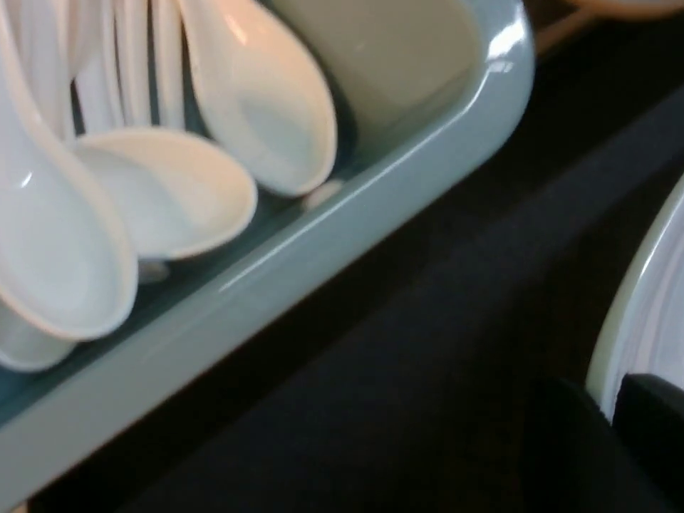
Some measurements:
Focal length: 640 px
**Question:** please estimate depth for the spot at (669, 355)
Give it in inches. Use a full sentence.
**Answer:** The z-distance from the camera to the spot at (669, 355) is 6 inches.

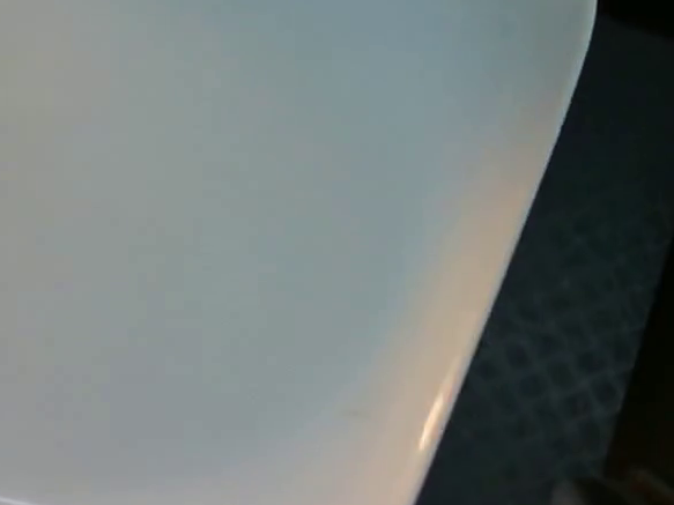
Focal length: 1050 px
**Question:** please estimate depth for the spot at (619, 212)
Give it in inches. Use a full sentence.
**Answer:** The z-distance from the camera to the spot at (619, 212) is 14 inches.

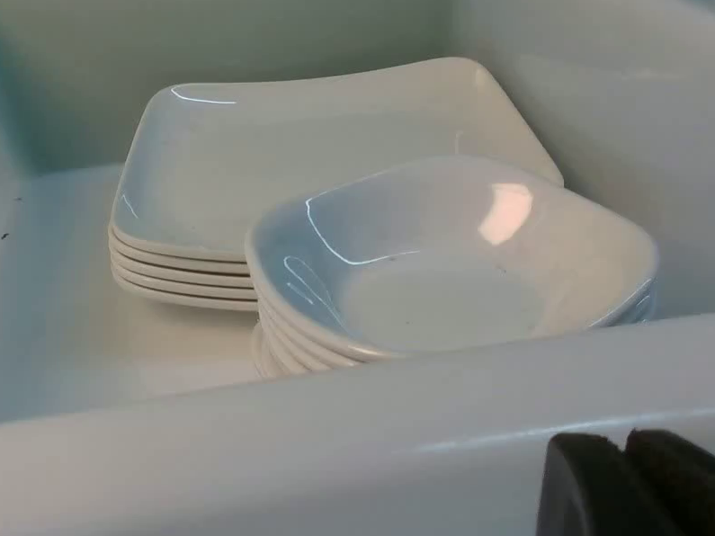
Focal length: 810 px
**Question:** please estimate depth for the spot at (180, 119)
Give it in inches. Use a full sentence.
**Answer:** The z-distance from the camera to the spot at (180, 119) is 20 inches.

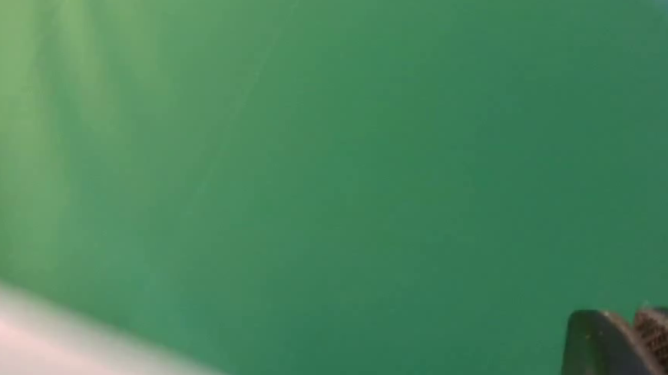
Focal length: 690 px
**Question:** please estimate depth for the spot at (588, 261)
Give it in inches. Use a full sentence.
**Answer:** The z-distance from the camera to the spot at (588, 261) is 29 inches.

